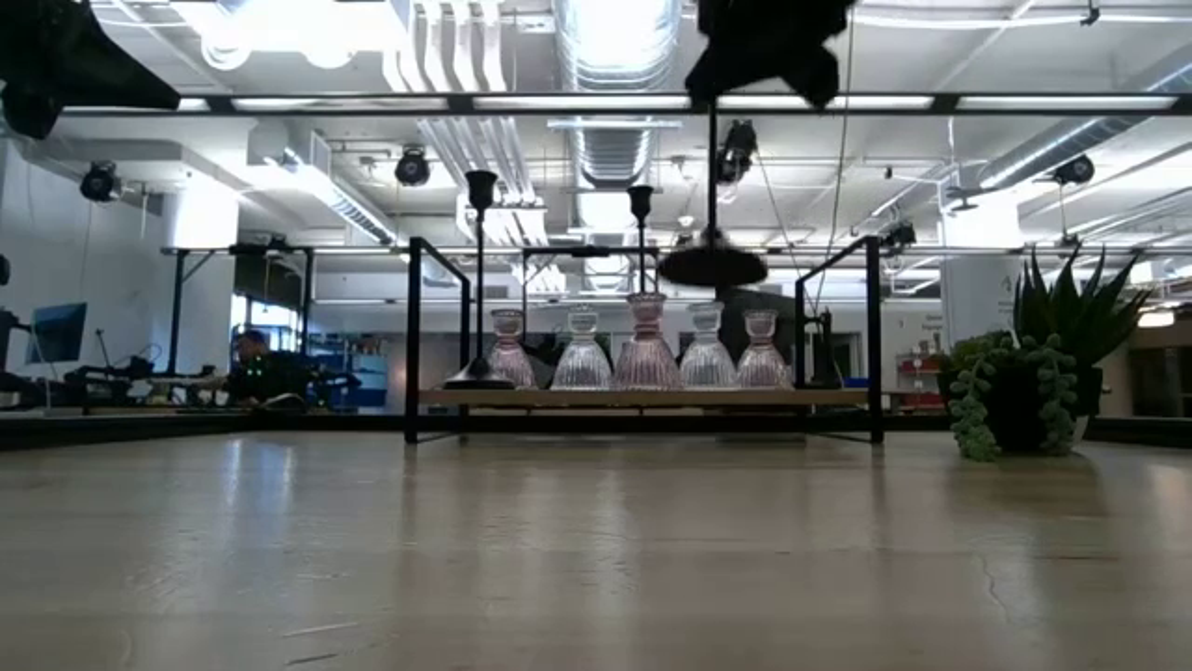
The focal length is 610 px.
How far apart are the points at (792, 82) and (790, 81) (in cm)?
0.2
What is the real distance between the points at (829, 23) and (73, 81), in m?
0.53
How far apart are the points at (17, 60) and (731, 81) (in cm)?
51.2
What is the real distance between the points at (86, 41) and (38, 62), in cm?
4.7
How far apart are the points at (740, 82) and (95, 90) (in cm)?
47.7
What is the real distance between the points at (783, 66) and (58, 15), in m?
0.49
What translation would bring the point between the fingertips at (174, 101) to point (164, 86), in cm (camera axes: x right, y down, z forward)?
0.0, -0.8, -1.0
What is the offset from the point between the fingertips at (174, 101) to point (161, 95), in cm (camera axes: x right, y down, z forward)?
-0.1, 0.1, -1.3
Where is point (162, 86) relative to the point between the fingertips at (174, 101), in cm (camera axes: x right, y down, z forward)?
-0.1, -0.7, -1.1
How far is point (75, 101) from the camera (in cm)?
45.7
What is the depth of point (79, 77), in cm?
43.4
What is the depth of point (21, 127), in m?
0.48
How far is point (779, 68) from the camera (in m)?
0.40
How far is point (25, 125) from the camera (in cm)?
48.1
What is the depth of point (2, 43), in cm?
40.6
